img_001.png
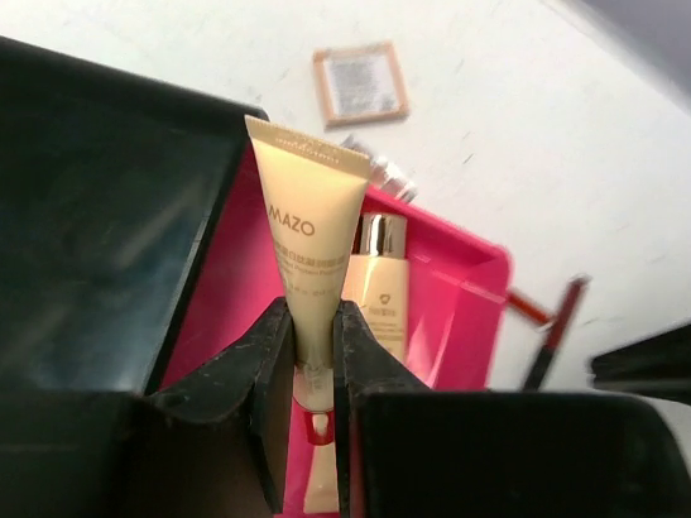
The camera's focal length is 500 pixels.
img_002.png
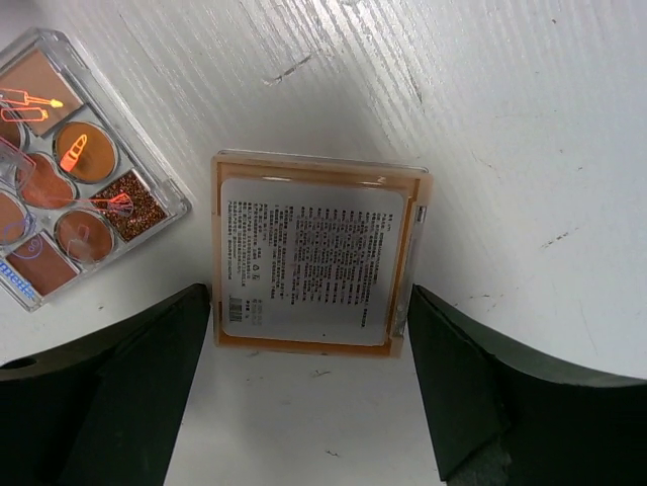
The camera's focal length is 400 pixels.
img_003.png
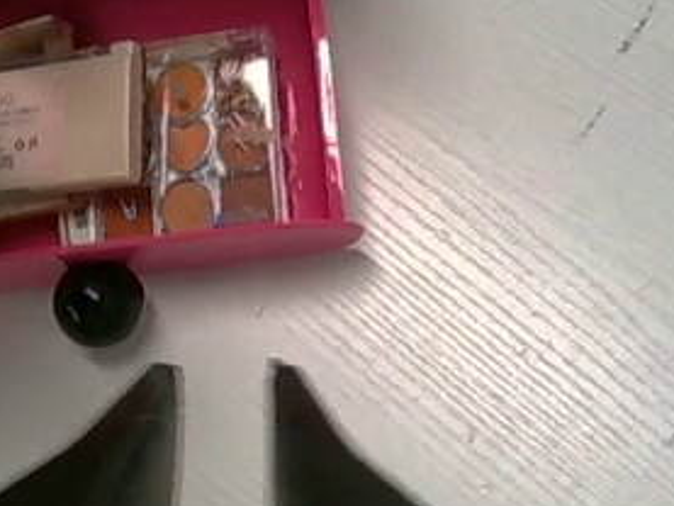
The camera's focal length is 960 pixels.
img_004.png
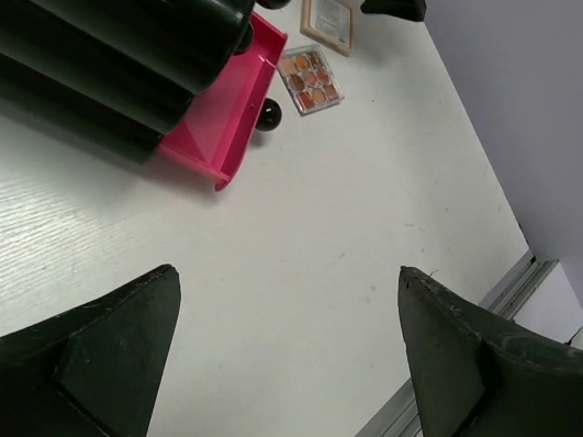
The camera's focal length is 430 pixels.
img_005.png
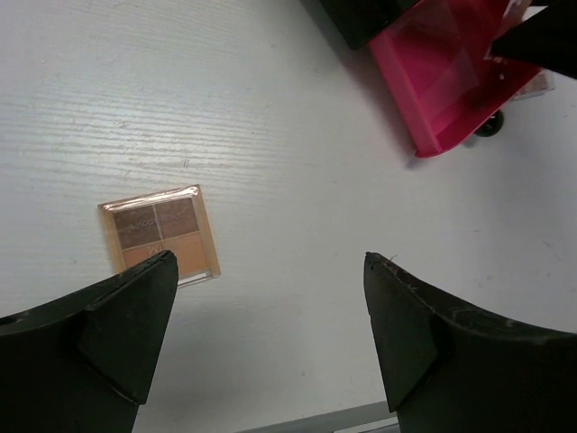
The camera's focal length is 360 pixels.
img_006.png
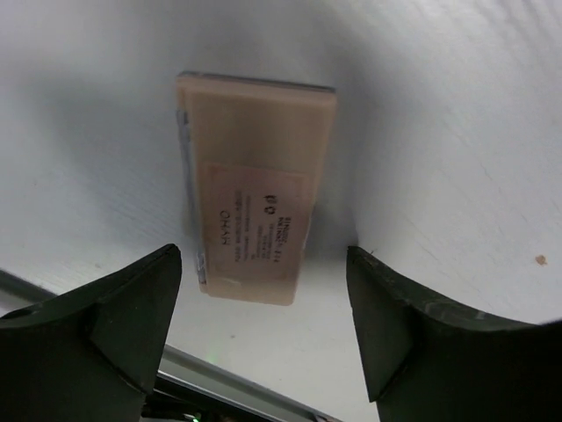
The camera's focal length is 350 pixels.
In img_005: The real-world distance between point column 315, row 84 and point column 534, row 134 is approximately 0.286 m.
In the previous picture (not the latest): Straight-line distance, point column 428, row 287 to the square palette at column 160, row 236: 0.190 m.
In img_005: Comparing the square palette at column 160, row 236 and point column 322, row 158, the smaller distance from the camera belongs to the square palette at column 160, row 236.
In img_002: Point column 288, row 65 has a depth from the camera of 0.121 m.
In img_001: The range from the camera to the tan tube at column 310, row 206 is 0.105 m.
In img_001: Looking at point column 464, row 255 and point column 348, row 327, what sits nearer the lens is point column 348, row 327.
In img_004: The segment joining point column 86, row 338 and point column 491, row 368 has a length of 0.078 m.
